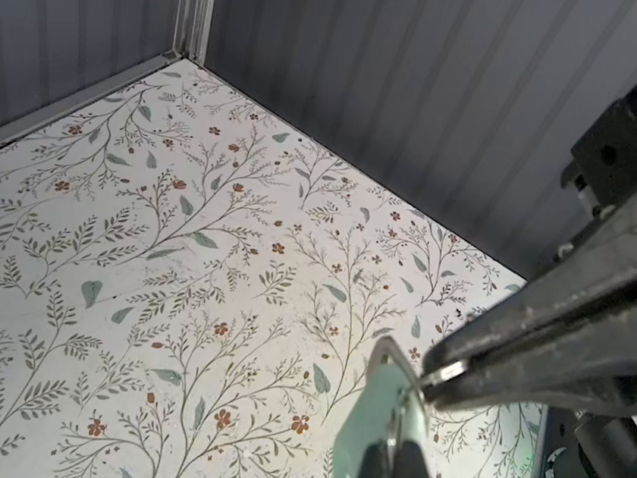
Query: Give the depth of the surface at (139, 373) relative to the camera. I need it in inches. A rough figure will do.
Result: It's roughly 21 in from the lens.
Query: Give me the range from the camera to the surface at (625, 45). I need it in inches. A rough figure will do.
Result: About 22 in from the camera.
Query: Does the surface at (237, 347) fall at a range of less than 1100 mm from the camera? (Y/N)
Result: Y
